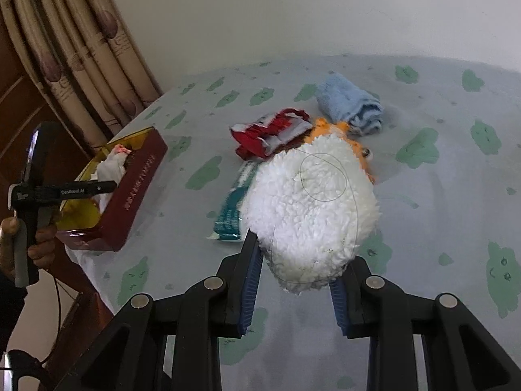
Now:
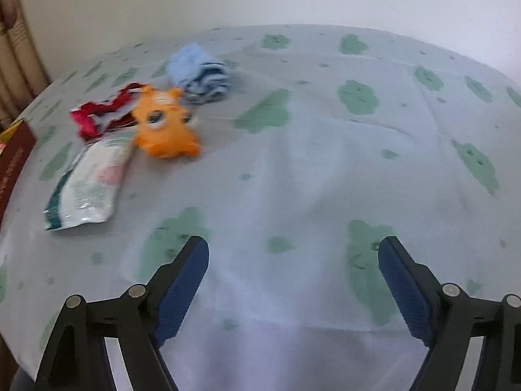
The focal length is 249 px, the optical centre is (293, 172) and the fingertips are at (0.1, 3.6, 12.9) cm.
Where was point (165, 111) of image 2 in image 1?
[347, 145]
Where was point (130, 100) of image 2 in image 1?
[289, 125]
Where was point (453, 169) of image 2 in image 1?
out of view
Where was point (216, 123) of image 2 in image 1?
[378, 156]
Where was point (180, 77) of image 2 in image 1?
[341, 110]
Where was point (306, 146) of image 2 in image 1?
[455, 181]
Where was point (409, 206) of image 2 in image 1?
out of view
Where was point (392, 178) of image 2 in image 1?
[513, 210]
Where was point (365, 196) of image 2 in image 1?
[496, 224]
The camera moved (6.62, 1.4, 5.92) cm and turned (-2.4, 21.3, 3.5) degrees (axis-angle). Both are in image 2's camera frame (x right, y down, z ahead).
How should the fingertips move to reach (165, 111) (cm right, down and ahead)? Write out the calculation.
Match in image 1: (347, 145)
Lens distortion: too large to triangulate
Estimated depth ~ 17.8 cm
Right of the camera ~ -10.3 cm
Down from the camera ~ -5.0 cm
Offset = (right, down, depth) - fingertips = (-10.3, -5.0, 17.8) - (0.1, 3.6, 12.9) = (-10.4, -8.6, 4.9) cm
Would the fingertips close on that exact spot? no
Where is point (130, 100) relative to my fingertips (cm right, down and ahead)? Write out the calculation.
Match in image 1: (289, 125)
Lens distortion: too large to triangulate
Estimated depth ~ 24.1 cm
Right of the camera ~ -19.4 cm
Down from the camera ~ -8.6 cm
Offset = (right, down, depth) - fingertips = (-19.4, -8.6, 24.1) - (0.1, 3.6, 12.9) = (-19.5, -12.2, 11.2) cm
Would the fingertips close on that exact spot? no
